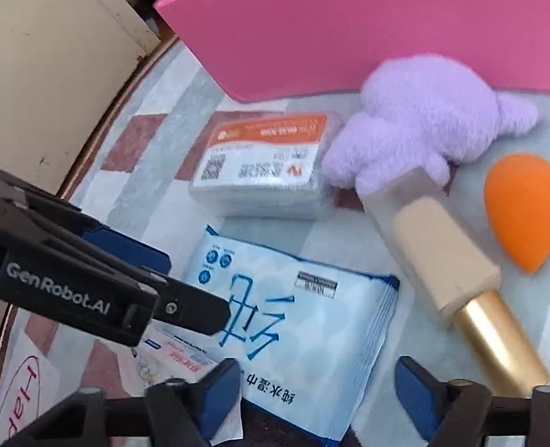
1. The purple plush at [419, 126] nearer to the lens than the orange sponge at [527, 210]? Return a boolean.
false
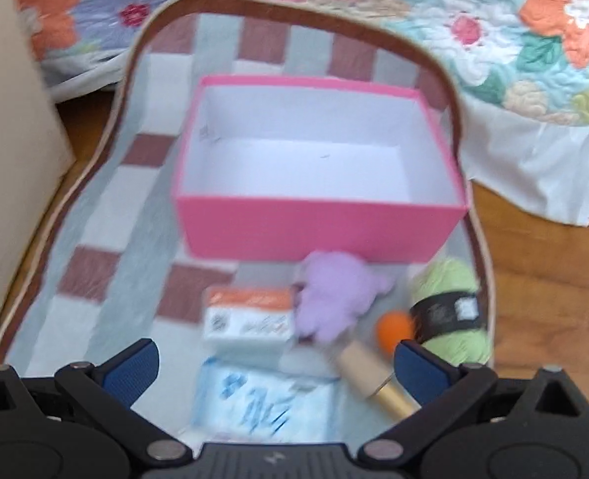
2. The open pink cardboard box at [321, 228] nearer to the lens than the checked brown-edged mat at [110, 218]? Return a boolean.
true
